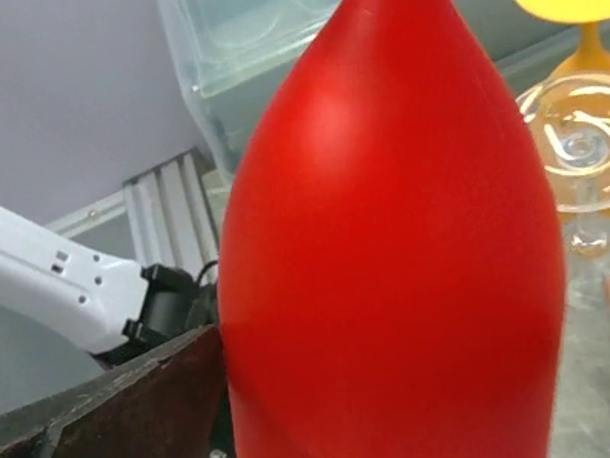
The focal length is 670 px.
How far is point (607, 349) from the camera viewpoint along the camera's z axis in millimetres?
532

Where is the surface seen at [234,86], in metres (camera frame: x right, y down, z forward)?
(-0.055, -0.118, 0.587)

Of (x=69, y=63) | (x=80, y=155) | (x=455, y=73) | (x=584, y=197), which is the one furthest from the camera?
(x=80, y=155)

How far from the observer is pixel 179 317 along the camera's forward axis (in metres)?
0.546

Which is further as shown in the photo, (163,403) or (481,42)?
(481,42)

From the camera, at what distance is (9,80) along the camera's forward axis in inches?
28.76

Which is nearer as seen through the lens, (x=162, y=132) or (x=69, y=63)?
(x=69, y=63)

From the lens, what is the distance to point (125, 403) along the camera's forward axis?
111 millimetres

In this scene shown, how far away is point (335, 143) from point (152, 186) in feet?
2.450

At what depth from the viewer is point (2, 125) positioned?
2.497 ft

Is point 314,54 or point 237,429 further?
point 237,429

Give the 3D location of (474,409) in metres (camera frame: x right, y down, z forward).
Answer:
(0.032, 0.035, 0.123)

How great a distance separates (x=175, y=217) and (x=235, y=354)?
2.212 feet

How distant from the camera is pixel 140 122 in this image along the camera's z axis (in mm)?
803

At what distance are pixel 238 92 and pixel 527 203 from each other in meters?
0.494

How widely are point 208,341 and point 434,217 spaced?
0.199 feet

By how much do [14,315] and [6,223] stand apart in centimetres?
35.0

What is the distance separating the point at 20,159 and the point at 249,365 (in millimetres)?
728

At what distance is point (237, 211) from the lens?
13.4cm

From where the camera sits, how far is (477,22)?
57.7cm

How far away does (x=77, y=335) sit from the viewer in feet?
1.698

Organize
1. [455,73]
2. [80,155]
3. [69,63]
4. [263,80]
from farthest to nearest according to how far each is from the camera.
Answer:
[80,155] > [69,63] > [263,80] > [455,73]

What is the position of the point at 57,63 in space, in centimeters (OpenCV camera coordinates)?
(-23.8, -16.2, 73.0)
